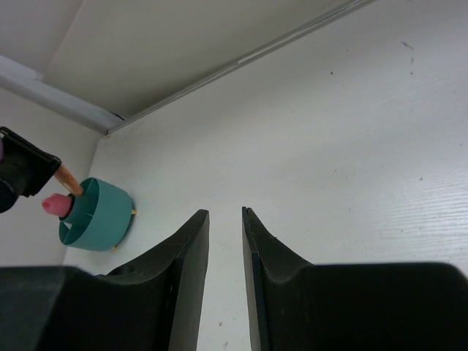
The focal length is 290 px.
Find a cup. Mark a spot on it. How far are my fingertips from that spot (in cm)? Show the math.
Where the fingertips would meet: pixel (225, 214), depth ≈ 14.9 cm
Cup: pixel (96, 213), depth ≈ 54.2 cm
Forward = object depth - fingertip depth = 54.2 - 14.9 = 39.3 cm
Right of the fingertips ≈ -25.7 cm
Down from the fingertips ≈ 4.9 cm
Total distance = √(forward² + right² + down²) = √(39.3² + (-25.7)² + 4.9²) = 47.2 cm
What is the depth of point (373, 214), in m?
0.34
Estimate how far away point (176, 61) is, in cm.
67.9
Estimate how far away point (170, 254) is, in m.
0.09
